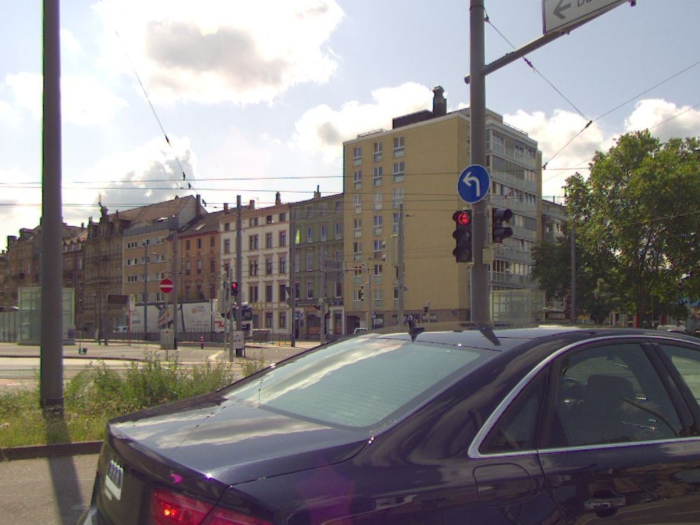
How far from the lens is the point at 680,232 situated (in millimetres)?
61271

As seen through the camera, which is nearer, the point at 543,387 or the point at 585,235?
the point at 543,387

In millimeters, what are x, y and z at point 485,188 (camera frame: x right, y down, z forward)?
(2534, -1315, 12660)

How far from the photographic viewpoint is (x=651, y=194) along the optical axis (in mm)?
59915

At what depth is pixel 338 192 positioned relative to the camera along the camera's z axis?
7951cm

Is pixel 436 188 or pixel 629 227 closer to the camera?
pixel 629 227

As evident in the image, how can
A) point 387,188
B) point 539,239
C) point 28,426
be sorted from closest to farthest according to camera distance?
1. point 28,426
2. point 539,239
3. point 387,188

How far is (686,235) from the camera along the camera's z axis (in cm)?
6270

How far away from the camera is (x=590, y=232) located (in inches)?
2578

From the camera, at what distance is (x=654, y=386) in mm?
2813

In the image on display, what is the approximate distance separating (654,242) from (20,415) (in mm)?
69345

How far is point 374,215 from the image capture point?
248 ft

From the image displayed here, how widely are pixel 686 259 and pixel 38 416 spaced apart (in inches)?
2702

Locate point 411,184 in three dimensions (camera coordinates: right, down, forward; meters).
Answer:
(6.56, -8.05, 72.64)

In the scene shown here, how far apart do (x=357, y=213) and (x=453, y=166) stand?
6649 centimetres

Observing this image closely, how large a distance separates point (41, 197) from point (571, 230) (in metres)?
65.6

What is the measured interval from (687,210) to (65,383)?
201 feet

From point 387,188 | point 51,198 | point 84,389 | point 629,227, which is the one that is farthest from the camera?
point 387,188

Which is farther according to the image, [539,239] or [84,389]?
[539,239]

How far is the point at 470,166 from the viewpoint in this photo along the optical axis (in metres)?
10.7

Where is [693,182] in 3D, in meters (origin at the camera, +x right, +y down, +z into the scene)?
(32.91, -7.25, 65.85)

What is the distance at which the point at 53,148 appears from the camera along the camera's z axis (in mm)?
8549

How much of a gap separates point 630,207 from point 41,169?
61966 millimetres
